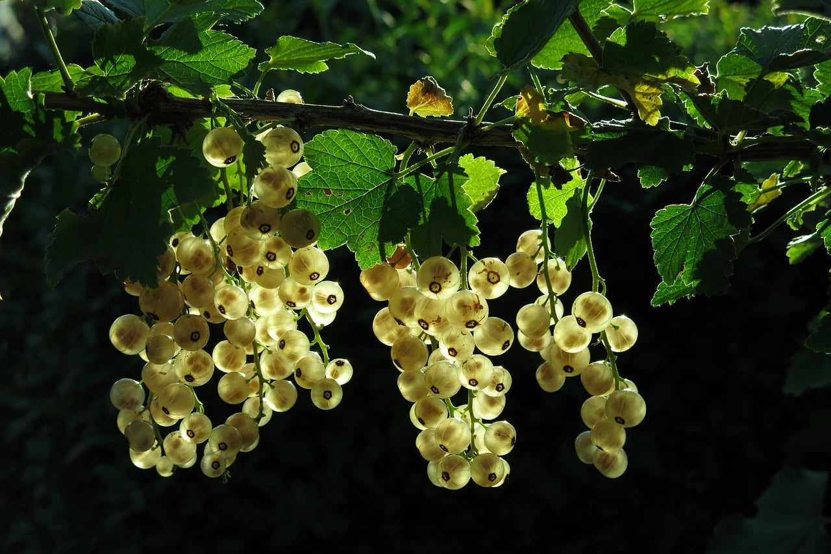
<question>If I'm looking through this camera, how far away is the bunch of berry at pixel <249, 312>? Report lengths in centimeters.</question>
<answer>29.8cm</answer>
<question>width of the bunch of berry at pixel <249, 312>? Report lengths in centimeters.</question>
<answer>6.0cm</answer>
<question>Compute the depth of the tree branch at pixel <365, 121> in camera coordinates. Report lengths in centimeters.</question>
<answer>28.0cm</answer>
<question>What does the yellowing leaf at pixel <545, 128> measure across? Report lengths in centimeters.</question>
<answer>1.3cm</answer>
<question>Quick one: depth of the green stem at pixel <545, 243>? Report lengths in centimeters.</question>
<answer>28.6cm</answer>
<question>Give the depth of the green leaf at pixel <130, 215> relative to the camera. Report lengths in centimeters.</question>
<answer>26.2cm</answer>
